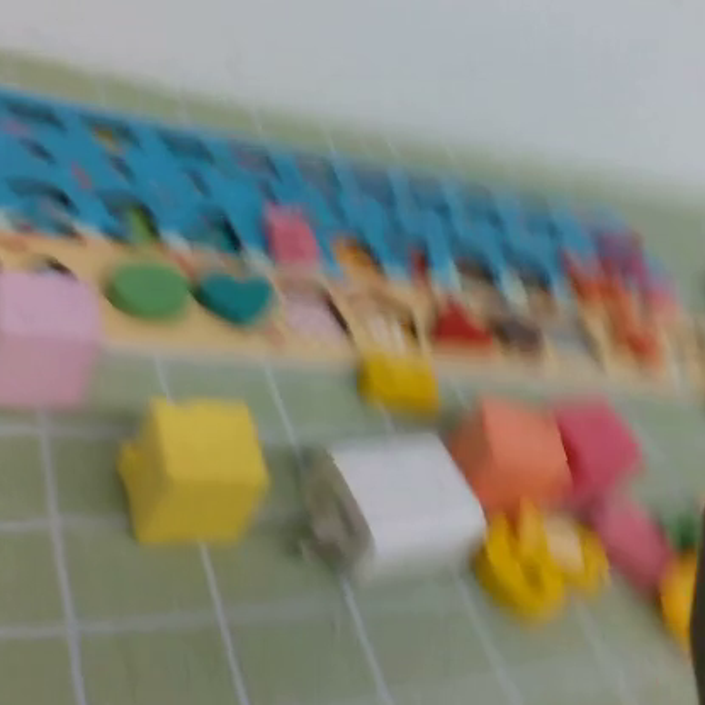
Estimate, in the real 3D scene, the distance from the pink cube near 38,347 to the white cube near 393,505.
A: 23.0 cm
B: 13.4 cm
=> B
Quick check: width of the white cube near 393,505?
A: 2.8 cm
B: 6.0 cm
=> B
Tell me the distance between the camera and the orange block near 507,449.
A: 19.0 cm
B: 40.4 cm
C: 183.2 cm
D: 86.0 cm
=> B
